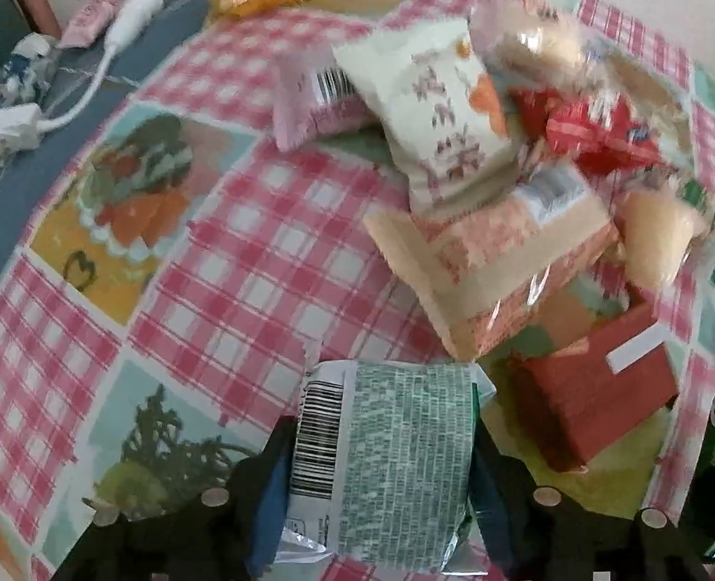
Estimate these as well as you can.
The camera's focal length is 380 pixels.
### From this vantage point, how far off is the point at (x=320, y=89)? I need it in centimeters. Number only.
14.7

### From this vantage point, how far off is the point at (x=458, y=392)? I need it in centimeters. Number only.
9.8

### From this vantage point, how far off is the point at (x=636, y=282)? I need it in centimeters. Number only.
13.6

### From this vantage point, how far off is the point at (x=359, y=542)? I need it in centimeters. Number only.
8.2

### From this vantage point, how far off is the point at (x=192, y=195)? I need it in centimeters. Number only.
16.8

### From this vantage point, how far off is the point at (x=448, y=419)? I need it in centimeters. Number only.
9.5

